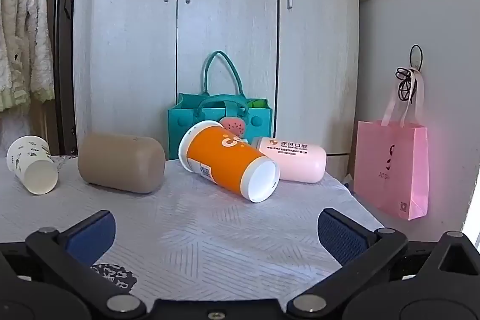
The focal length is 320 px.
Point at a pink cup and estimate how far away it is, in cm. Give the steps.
Location: (291, 160)
Opposite edges: (284, 180), (291, 141)
Span in the image = √((291 - 284)² + (180 - 141)²) = 40 px
True span ≈ 5.8 cm
Depth = focal length × true span / span in the image = 320 × 5.8 / 40 = 46.4 cm
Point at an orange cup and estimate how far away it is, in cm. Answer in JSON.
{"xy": [228, 166], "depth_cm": 40.2}
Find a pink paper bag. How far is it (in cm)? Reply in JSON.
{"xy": [393, 168], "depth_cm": 82.6}
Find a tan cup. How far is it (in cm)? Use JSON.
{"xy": [121, 162], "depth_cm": 38.5}
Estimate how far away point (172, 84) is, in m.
1.028
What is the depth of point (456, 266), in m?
0.068
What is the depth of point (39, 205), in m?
0.352
